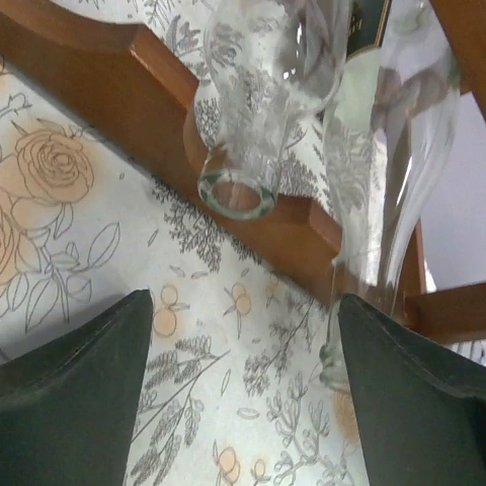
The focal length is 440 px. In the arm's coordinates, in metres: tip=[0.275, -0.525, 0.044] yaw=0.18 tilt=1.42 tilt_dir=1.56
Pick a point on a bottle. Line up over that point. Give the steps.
Bottle: at (387, 86)
Going straight down, the gripper lands at: (176, 322)
Error right in the picture ~ 0.096 m
Error up in the picture ~ 0.160 m
Picture right, in the arm's axes = (cos(yaw), sin(yaw)) = (cos(0.18), sin(0.18)) = (0.984, 0.179)
Picture up, in the arm's axes = (-sin(yaw), cos(yaw)) = (-0.179, 0.984)
Move = error right * picture right + error up * picture up = 0.096 * (0.984, 0.179) + 0.160 * (-0.179, 0.984) = (0.066, 0.175) m
Goal = tip + move = (0.275, -0.525) + (0.066, 0.175) = (0.341, -0.350) m
Length of the move = sqrt(0.066**2 + 0.175**2) = 0.187 m
Lined up already (within 0.02 m)? 0.187 >= 0.02, so no
